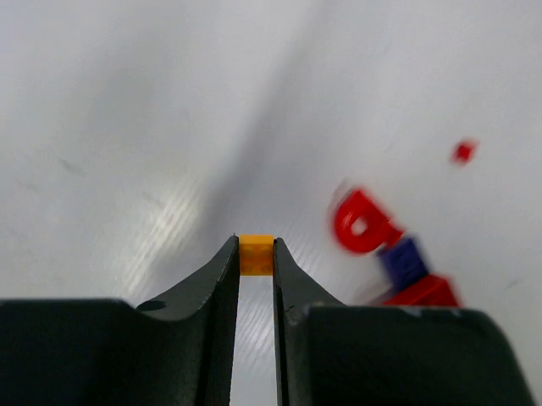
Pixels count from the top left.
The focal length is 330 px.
The depth at the tiny orange lego @ (256,255) is 142mm.
Between the spot at (413,117) and the spot at (24,128), the more distant from the lens is the spot at (413,117).
Measured from the camera, the spot at (400,96) is 280mm away.
The camera is separated from the spot at (516,22) by 303mm.
distance from the spot at (24,128) to the spot at (166,130) is roughly 95mm
